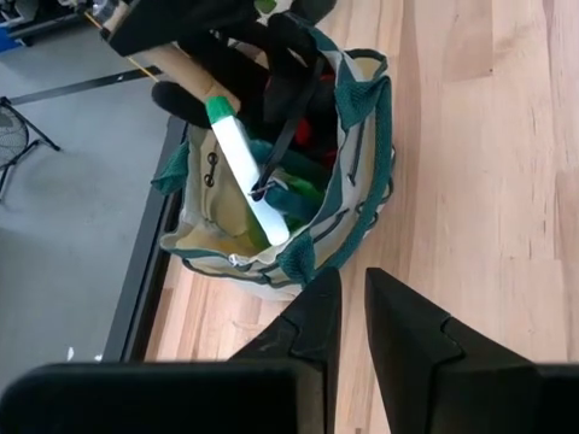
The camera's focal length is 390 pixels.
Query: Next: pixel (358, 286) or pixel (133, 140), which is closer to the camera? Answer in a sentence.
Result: That's pixel (358, 286).
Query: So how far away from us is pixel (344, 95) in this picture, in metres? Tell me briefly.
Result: Estimated at 0.24 metres.
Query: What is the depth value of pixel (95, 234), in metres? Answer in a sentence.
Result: I'd say 1.91 metres.
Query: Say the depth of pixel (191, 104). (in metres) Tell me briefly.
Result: Looks like 0.26 metres.
